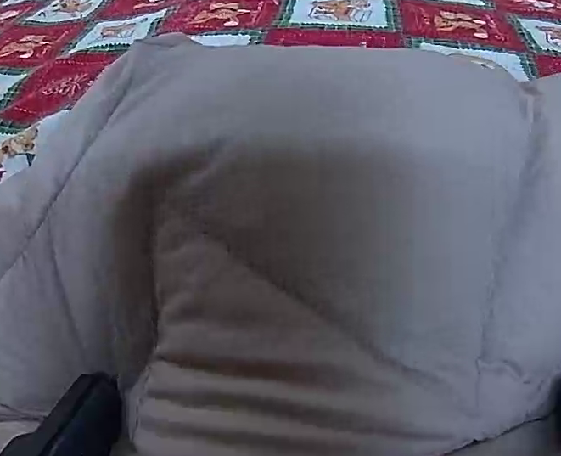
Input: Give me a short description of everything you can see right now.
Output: A large piece of padded, greyish-beige fabric with stitched seams and some wrinkles fills most of my view. Behind it is a red, white and green patchwork cloth with festive pictures. The dark tips of my gripper show at the lower left and right edges.
Input: How far off is the beige quilted puffer jacket at 417,239 from whoever took this picture?
Output: 4 inches or so.
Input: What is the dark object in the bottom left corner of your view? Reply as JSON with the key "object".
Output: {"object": "gripper finger"}
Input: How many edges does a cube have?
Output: A cube has twelve edges.
Input: Is the gap between the camera and the spot at pixel 558,301 smaller than 2 inches? Answer yes or no.
Output: no
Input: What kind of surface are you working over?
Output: A festive patchwork quilt or cloth
